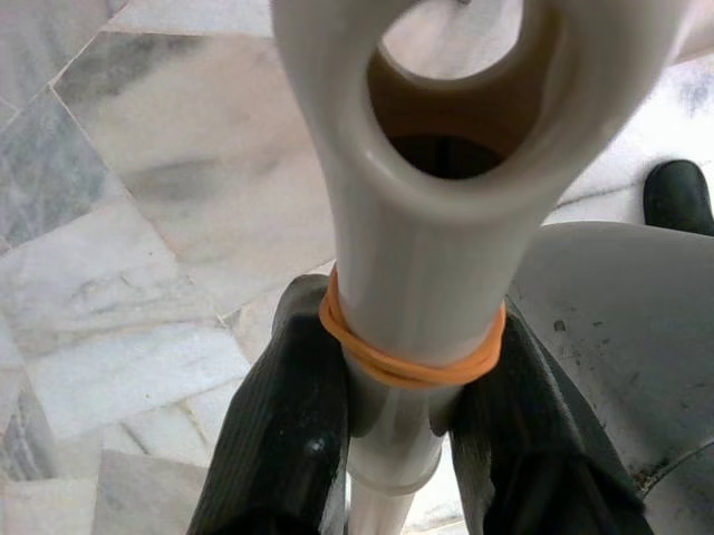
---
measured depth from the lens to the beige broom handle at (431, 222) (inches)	2
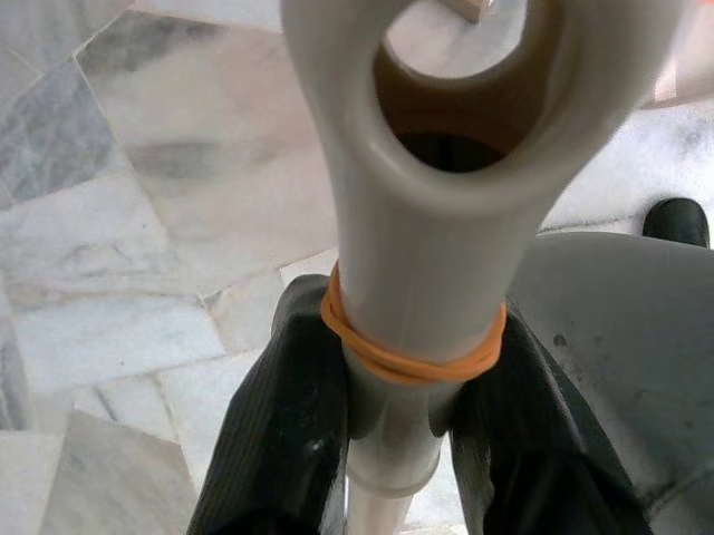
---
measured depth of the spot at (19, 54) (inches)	28
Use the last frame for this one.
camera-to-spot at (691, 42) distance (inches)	21
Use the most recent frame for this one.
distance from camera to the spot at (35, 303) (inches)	30
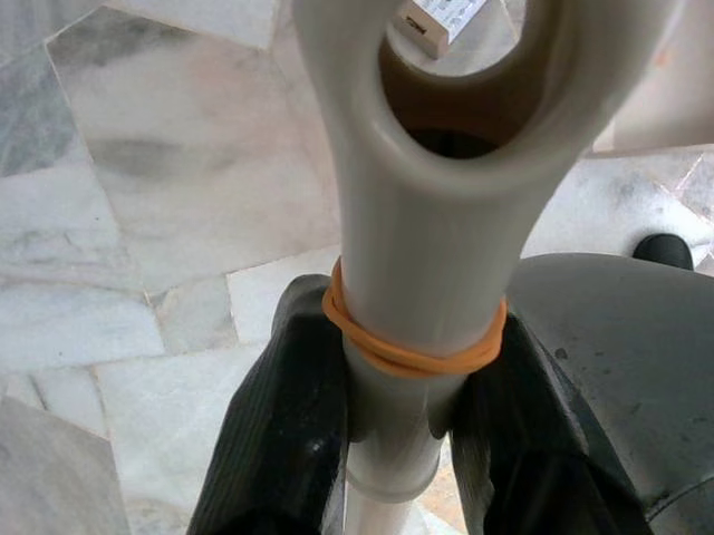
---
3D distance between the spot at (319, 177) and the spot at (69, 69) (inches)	17
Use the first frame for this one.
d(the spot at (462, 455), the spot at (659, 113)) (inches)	25
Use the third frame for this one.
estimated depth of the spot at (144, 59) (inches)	26
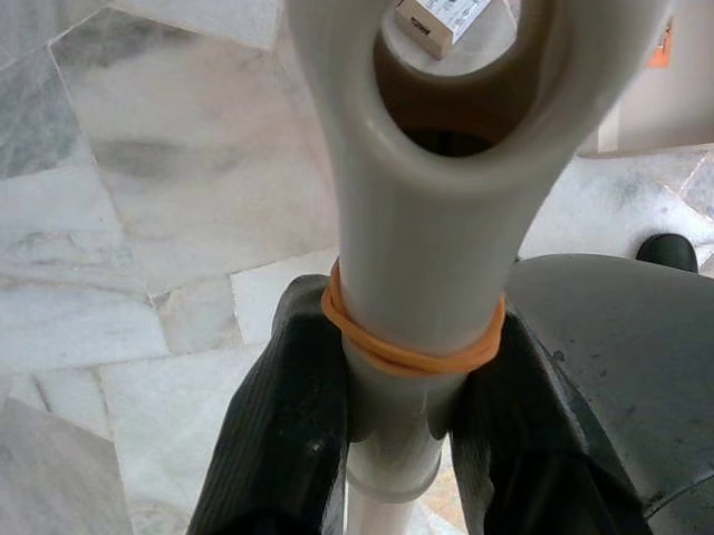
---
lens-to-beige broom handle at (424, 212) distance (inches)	2
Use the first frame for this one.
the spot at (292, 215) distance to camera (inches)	25
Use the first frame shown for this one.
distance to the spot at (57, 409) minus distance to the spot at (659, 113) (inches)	8
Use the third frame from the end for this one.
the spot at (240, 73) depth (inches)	25
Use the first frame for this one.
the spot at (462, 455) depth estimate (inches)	3
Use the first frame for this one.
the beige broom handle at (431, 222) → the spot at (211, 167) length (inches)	25
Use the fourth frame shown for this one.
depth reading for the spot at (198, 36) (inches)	26
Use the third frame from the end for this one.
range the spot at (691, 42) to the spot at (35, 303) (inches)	41
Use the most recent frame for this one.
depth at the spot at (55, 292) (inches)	29
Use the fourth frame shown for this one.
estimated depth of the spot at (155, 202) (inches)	27
